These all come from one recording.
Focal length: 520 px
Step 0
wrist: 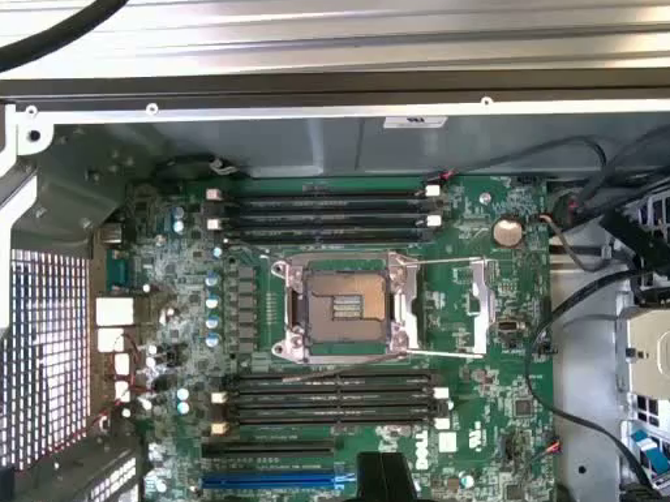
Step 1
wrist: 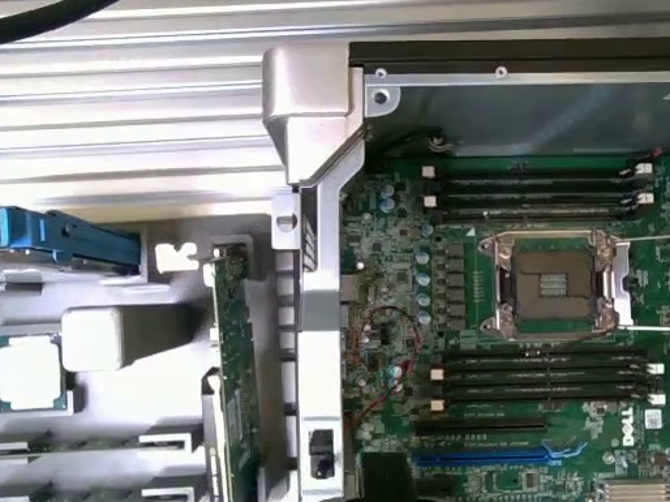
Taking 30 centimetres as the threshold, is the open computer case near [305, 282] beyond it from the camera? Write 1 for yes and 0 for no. 0
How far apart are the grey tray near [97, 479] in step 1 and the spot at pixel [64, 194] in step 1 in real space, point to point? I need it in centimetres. About 20.9 centimetres
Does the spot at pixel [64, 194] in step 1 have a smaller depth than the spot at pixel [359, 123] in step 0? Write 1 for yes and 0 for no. 0
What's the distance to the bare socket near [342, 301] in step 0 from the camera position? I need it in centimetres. About 35.6 centimetres
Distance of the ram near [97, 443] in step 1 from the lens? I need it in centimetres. About 35.3 centimetres
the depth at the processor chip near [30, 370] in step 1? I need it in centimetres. About 35.2 centimetres
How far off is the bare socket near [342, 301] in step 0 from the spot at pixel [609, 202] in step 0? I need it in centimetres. About 19.6 centimetres
